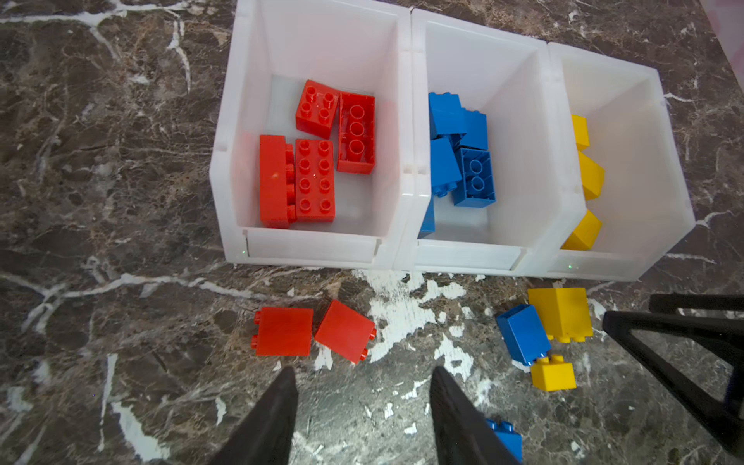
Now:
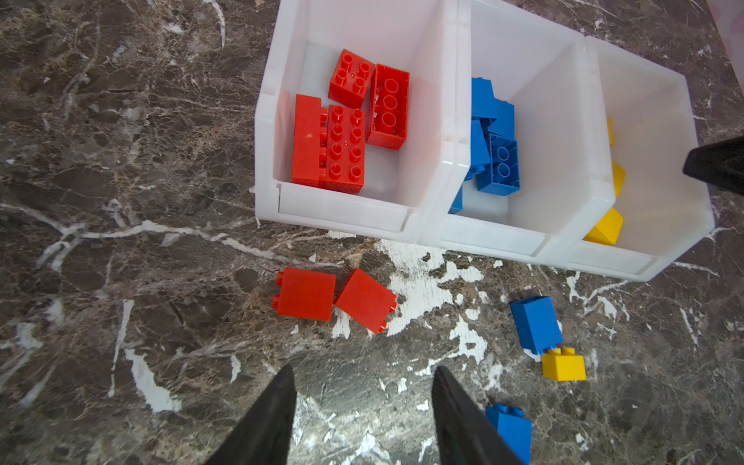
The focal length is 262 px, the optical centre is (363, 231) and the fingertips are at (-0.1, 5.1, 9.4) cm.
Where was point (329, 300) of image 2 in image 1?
[307, 334]
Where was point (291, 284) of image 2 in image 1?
[268, 324]
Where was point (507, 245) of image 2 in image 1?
[484, 262]
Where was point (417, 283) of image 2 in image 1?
[398, 306]
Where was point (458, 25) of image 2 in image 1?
[413, 52]
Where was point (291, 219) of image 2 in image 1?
[262, 260]
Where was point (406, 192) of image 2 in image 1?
[377, 219]
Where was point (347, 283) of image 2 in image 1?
[325, 316]
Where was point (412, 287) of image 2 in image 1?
[393, 310]
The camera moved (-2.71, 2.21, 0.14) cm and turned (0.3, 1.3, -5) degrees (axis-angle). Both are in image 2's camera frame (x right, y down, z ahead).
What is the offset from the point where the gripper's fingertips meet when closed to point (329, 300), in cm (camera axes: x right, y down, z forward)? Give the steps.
In image 1: (307, 334)
Lens distortion: small
Corrected for the turn = (307, 334) rotated by (-0.3, -1.3, 5) degrees = (292, 331)
Parallax in x = 292 - 329 = -37 px
Pixels from centre = 292 - 363 = -71 px
Depth = (focal length × move right - pixels from centre × move ahead) / parallax = (262 × (-2.71) - (-71) × 0.14) / (-37) = (-710.02 - (-9.94)) / (-37) = -700.08 / (-37) = 18.9 cm
Right of the camera ≈ -2.4 cm
Down from the camera ≈ 4.6 cm
Offset = (right, down, depth) - fingertips = (-2.4, 4.6, 18.9) - (-0.1, 5.1, 9.4) = (-2.3, -0.5, 9.5) cm
Between the fingers? no
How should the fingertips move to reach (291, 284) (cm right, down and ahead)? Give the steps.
In image 1: (268, 324)
Lens distortion: small
Corrected for the turn = (268, 324) rotated by (-0.3, -1.3, 5) degrees = (253, 317)
Parallax in x = 253 - 291 = -38 px
Pixels from centre = 253 - 363 = -110 px
Depth = (focal length × move right - pixels from centre × move ahead) / parallax = (262 × (-2.71) - (-110) × 0.14) / (-38) = (-710.02 - (-15.4)) / (-38) = -694.62 / (-38) = 18.3 cm
Right of the camera ≈ -5.0 cm
Down from the camera ≈ 3.5 cm
Offset = (right, down, depth) - fingertips = (-5.0, 3.5, 18.3) - (-0.1, 5.1, 9.4) = (-4.9, -1.6, 8.9) cm
Between the fingers? no
